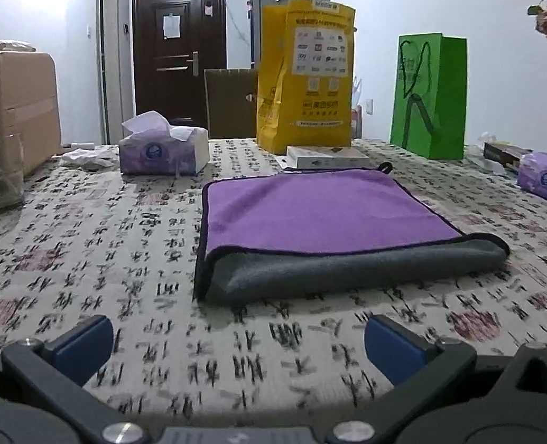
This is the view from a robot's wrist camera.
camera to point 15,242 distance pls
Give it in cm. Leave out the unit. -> 37
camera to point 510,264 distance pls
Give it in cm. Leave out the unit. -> 35
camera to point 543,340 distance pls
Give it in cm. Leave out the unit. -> 24
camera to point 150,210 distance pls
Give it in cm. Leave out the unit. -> 47
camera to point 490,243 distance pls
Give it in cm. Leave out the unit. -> 35
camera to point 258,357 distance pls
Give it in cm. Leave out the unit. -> 24
